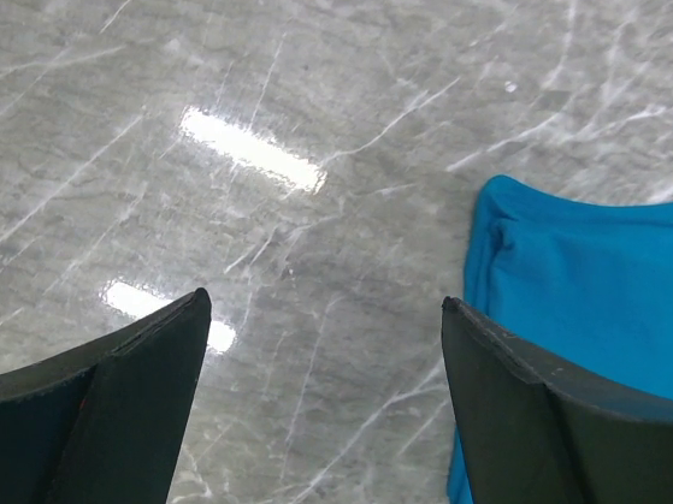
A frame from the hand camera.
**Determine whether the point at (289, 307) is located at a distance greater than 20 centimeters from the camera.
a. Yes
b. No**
a.

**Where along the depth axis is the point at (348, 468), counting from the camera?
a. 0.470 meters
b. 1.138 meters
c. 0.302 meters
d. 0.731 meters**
c.

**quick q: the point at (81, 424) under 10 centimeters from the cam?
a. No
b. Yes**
b.

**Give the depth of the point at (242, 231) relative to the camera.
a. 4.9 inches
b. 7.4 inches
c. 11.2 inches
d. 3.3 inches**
c.

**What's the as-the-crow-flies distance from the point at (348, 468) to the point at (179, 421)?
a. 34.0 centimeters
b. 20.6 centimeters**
b.

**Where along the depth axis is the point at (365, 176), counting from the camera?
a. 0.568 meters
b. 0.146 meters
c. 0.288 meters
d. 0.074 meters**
c.

